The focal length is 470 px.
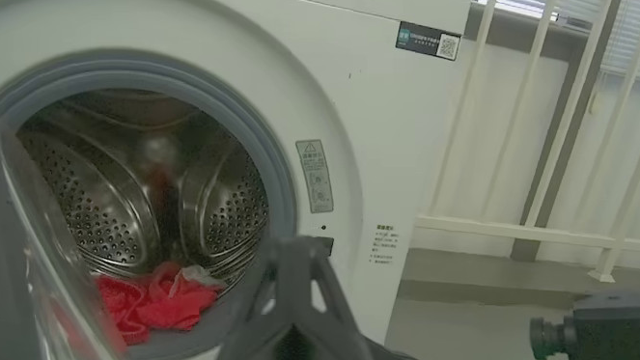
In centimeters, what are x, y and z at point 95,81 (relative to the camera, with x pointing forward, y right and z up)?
(41.0, -19.9, 8.7)

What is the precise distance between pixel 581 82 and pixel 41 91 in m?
1.623

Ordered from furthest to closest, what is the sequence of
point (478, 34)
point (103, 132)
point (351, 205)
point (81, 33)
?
point (478, 34) → point (103, 132) → point (351, 205) → point (81, 33)

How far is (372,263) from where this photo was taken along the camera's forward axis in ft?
1.662

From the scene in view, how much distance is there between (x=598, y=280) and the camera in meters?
1.741

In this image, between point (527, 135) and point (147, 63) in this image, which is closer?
point (147, 63)

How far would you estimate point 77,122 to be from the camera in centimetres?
74.3

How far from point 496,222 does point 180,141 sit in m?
1.298

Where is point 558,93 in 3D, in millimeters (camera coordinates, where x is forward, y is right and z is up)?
(1635, 803, 289)

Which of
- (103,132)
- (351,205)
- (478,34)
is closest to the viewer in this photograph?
(351,205)

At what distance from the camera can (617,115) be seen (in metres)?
1.626

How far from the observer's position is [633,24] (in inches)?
61.23

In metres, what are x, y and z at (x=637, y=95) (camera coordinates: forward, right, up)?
(1.640, 1.073, 0.285)

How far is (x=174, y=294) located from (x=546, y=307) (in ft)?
4.679

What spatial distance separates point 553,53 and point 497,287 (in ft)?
2.572

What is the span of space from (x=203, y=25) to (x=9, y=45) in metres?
0.164

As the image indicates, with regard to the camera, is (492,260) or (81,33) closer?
(81,33)

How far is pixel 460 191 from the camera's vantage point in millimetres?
1651

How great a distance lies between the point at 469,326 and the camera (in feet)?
4.518

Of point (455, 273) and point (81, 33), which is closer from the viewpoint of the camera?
point (81, 33)

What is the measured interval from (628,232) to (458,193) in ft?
2.249

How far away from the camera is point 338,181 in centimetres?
49.0

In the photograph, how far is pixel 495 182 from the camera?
63.87 inches
